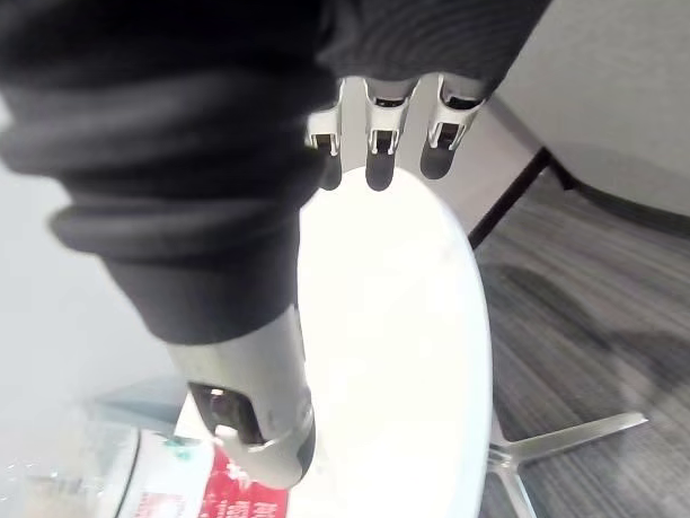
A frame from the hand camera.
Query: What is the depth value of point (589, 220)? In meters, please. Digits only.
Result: 0.812
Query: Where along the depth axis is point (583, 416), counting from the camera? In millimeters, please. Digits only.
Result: 635
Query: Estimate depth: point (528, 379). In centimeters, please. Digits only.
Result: 74.2
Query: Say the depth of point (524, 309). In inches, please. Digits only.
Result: 32.6
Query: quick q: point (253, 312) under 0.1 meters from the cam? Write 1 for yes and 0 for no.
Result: 1
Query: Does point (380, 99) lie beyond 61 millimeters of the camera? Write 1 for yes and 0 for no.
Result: 1
